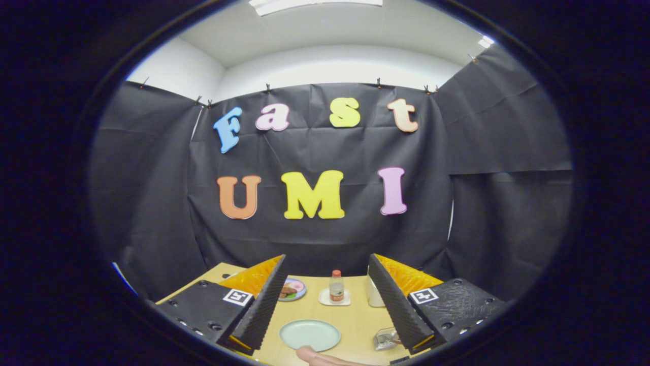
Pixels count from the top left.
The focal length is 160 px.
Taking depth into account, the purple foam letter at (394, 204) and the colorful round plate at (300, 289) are 27.9 inches apart.
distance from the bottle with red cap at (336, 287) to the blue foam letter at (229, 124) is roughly 48.0 inches
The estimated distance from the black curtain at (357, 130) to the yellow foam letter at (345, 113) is 5.8 inches.
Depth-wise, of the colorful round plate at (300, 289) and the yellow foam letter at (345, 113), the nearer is the colorful round plate.
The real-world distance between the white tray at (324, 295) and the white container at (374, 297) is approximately 9.6 inches.
